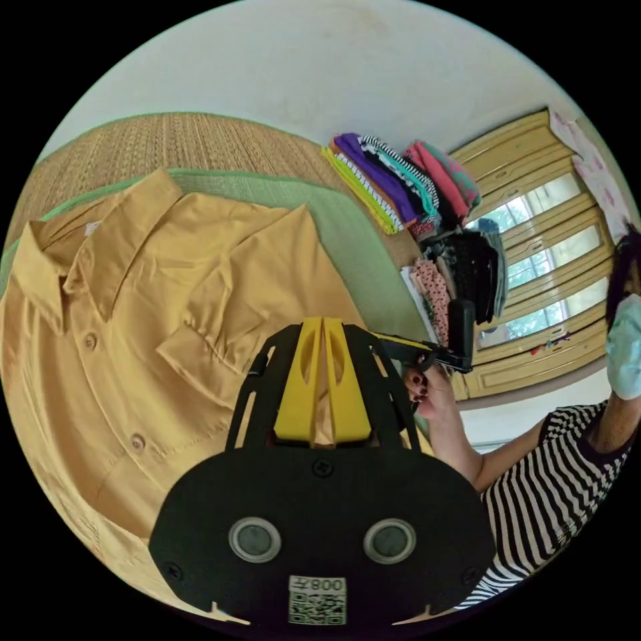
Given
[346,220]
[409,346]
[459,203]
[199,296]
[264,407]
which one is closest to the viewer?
[264,407]

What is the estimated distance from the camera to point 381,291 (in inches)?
15.74

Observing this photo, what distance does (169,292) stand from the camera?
142mm

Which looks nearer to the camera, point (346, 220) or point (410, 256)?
point (346, 220)

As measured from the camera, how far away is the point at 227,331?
0.18m

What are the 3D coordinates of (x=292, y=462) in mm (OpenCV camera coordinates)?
(-9, 42, 48)

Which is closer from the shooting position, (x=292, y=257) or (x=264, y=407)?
(x=264, y=407)

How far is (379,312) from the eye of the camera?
37.4 cm

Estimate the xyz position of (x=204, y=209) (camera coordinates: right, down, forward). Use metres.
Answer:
(-0.143, -0.138, 0.173)

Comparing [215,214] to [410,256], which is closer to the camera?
[215,214]

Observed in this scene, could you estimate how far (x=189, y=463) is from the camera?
131 millimetres

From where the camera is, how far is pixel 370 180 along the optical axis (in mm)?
475

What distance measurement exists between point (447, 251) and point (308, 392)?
89.4 centimetres

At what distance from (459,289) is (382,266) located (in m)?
0.52

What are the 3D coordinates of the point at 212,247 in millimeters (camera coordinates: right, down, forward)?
(-120, -84, 173)

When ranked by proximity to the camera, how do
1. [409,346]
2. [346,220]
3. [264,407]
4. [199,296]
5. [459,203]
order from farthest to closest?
[459,203], [346,220], [409,346], [199,296], [264,407]

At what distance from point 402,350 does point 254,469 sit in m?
0.21

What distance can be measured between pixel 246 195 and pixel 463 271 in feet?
2.74

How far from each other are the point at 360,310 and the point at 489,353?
52.95 inches

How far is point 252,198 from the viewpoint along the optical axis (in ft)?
0.79

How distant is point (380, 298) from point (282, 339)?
0.33 metres

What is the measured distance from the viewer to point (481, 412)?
1.11 m

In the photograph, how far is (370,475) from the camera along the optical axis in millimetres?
44
